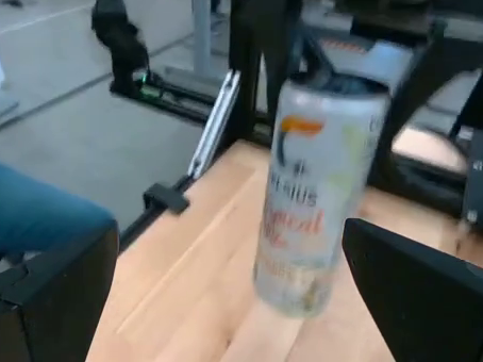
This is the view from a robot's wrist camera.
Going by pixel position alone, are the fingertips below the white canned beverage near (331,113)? Yes
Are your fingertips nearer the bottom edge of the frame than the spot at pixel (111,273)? No
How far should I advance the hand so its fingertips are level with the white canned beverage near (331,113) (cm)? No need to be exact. 7 cm
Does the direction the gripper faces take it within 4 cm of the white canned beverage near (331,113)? No
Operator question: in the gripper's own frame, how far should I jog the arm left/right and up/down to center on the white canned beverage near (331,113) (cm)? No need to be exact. Right by 5 cm / up by 2 cm
